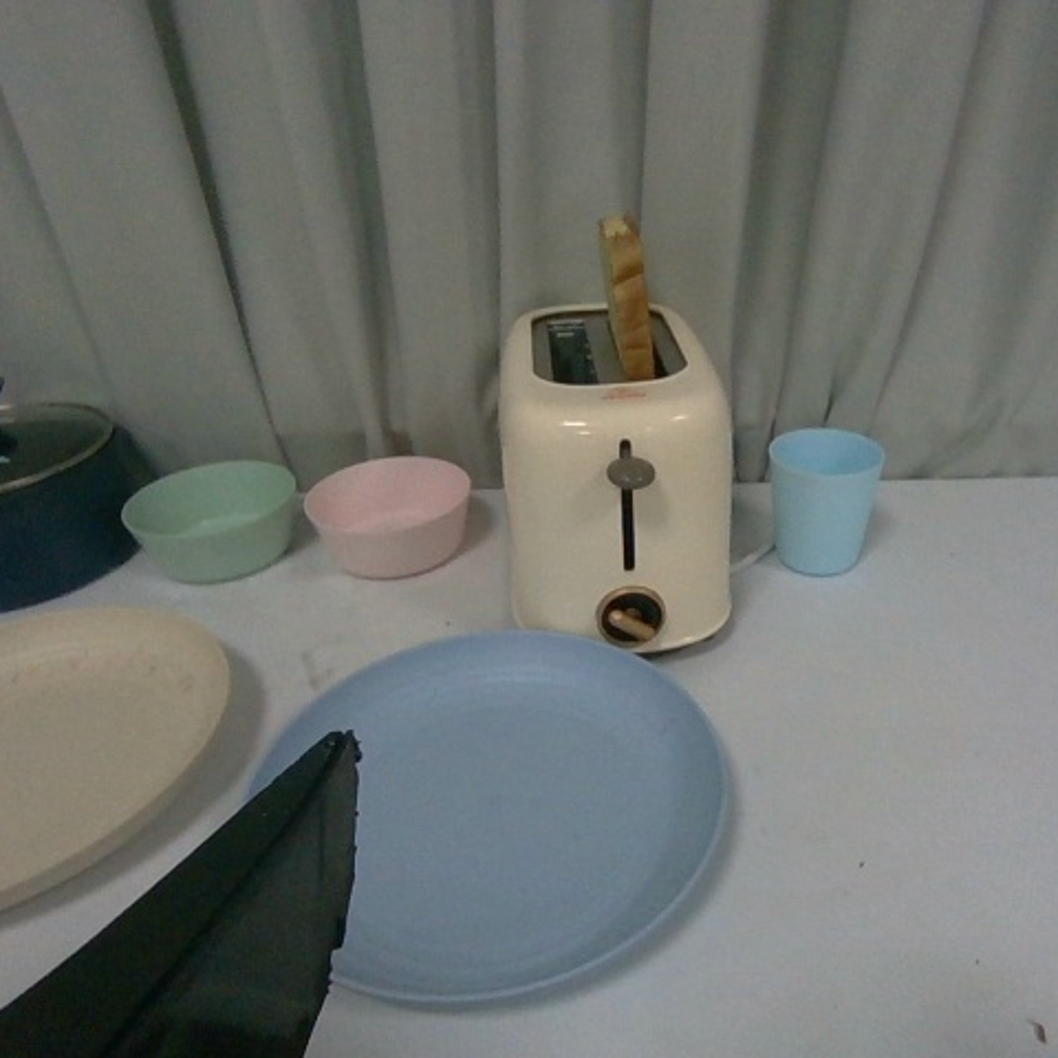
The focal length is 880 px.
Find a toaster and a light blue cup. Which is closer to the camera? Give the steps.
Toaster: at (616, 463), depth: about 45.0 cm
Light blue cup: at (840, 490), depth: about 56.6 cm
Comparison: 45.0 < 56.6
Closer to the camera: toaster
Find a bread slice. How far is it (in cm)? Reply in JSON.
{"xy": [620, 243], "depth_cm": 49.9}
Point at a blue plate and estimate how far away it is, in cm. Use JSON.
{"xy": [543, 776], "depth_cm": 44.5}
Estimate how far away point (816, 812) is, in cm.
42.7
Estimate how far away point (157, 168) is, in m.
0.561
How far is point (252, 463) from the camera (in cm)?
67.7
